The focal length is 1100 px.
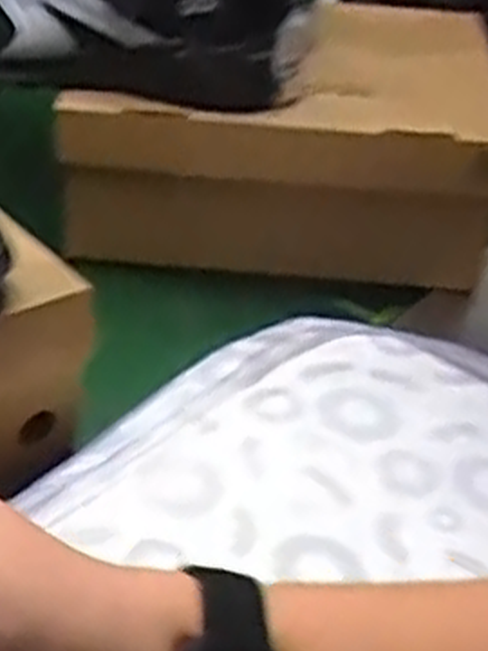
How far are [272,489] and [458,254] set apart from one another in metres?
0.276

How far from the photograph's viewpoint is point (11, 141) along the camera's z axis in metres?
0.742

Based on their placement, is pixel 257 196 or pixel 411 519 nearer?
pixel 411 519

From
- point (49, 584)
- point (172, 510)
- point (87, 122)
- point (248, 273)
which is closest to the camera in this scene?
point (49, 584)

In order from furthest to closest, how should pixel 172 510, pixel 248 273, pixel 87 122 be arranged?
1. pixel 248 273
2. pixel 87 122
3. pixel 172 510

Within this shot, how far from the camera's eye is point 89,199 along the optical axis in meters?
0.763

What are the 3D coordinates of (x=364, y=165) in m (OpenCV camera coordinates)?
(0.077, -0.102, 0.747)

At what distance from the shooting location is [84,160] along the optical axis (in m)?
0.740

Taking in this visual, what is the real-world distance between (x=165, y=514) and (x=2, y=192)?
12.46 inches

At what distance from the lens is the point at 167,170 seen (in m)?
0.749

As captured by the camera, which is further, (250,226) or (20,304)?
(250,226)

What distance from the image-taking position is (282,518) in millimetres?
572

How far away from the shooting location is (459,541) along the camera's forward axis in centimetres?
57.1

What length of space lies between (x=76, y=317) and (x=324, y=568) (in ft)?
0.611

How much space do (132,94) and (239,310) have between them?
0.174 m

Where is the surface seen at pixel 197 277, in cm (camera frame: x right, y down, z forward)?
(-3.4, -3.4, 80.7)

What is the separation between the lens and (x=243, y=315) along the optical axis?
2.661 feet

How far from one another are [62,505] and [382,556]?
6.59 inches

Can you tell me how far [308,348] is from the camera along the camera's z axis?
67.8cm

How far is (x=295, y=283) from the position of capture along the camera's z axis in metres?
0.821

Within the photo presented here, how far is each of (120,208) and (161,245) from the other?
0.143ft

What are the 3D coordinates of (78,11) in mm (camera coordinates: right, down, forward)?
(-104, -194, 712)
